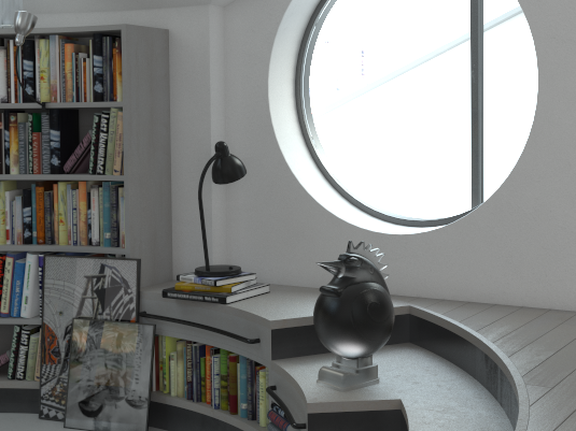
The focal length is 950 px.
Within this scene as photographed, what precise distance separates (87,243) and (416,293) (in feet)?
5.86

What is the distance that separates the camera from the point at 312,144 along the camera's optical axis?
5.19m

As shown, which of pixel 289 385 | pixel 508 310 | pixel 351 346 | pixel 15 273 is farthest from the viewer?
pixel 15 273

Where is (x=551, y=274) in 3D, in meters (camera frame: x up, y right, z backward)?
(-0.27, 1.19, -4.25)

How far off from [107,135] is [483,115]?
122ft

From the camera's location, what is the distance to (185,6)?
5.08m

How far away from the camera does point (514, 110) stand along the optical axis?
40.5 meters

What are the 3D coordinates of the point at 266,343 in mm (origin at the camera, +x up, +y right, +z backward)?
(-555, -91, -4209)

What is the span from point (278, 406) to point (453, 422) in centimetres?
106

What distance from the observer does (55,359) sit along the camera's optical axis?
16.8 feet

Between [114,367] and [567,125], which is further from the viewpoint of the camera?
[114,367]

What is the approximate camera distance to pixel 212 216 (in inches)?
201

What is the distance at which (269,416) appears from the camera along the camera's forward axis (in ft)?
13.6

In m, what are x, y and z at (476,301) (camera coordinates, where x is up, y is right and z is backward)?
(-0.40, 0.89, -4.46)

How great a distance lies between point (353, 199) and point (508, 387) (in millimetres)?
1971

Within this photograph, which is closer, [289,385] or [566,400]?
[566,400]

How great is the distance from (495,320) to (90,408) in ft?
7.07

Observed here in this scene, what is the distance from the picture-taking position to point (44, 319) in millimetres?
5162

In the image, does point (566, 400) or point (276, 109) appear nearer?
point (566, 400)

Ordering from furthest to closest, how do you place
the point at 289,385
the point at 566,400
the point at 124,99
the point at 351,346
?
the point at 124,99
the point at 289,385
the point at 351,346
the point at 566,400

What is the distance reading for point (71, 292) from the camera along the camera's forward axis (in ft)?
16.7

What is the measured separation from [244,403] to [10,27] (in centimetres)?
235

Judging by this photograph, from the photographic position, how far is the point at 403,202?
81.9 ft
